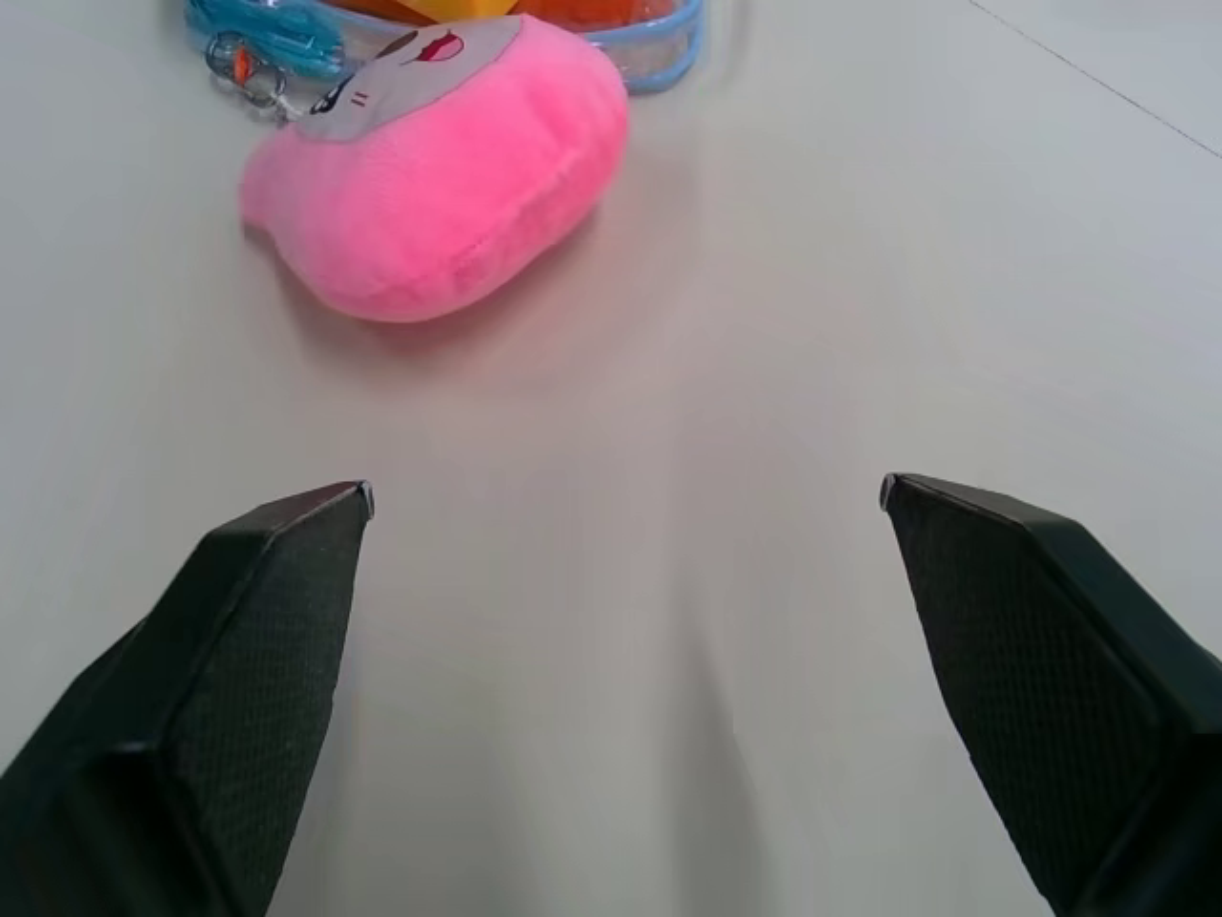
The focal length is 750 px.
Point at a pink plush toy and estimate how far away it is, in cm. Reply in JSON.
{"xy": [451, 180], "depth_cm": 16.9}
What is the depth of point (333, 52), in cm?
23.2
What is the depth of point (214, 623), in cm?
6.2
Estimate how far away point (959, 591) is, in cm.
8.3
